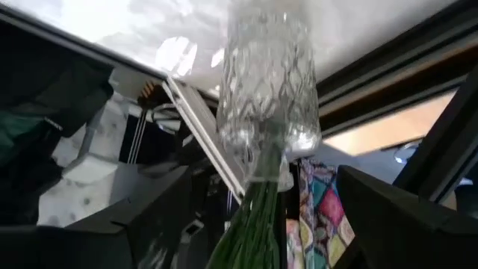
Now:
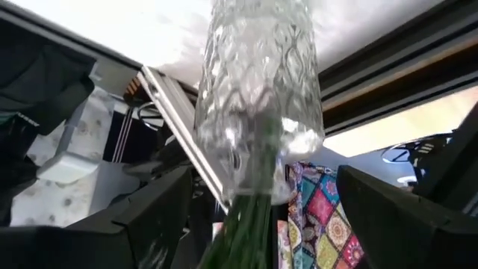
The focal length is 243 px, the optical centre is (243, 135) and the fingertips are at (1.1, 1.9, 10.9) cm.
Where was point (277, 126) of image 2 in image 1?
[282, 129]
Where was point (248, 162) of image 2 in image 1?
[259, 157]
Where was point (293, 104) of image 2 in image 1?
[294, 111]
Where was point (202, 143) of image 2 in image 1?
[221, 143]
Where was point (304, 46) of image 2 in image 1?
[303, 64]
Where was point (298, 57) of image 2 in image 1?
[298, 73]
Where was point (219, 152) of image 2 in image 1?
[235, 150]
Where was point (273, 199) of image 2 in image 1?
[280, 187]
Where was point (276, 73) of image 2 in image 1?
[281, 87]
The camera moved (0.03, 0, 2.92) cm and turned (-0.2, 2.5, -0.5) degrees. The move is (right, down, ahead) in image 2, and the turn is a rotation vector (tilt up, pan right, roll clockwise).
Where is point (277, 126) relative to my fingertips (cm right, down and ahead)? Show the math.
Same point in image 1: (282, 129)
Lens distortion: small
Corrected for the turn = (282, 129) rotated by (0.2, -2.5, 0.5) degrees = (271, 128)
Disparity in x = 271 - 277 = -6 px, too small to triangulate
Depth by eye ≈ 9.7 cm
Right of the camera = (x - centre x) * depth / focal length = (277 - 243) * 9.7 / 243 = 1.4 cm
Down from the camera = (y - centre y) * depth / focal length = (126 - 135) * 9.7 / 243 = -0.4 cm
Offset = (right, down, depth) - fingertips = (1.4, -0.4, 9.7) - (1.1, 1.9, 10.9) = (0.3, -2.3, -1.2) cm
Would the fingertips close on that exact spot? no
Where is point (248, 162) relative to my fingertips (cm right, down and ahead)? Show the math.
Same point in image 1: (259, 157)
Lens distortion: small
Corrected for the turn = (259, 157) rotated by (0.2, -2.5, 0.5) degrees = (248, 156)
Disparity in y = 156 - 162 = -6 px, too small to triangulate
Depth by eye ≈ 9.8 cm
Right of the camera = (x - centre x) * depth / focal length = (248 - 243) * 9.8 / 243 = 0.2 cm
Down from the camera = (y - centre y) * depth / focal length = (162 - 135) * 9.8 / 243 = 1.1 cm
Offset = (right, down, depth) - fingertips = (0.2, 1.1, 9.8) - (1.1, 1.9, 10.9) = (-0.9, -0.8, -1.1) cm
Would the fingertips close on that exact spot? maybe
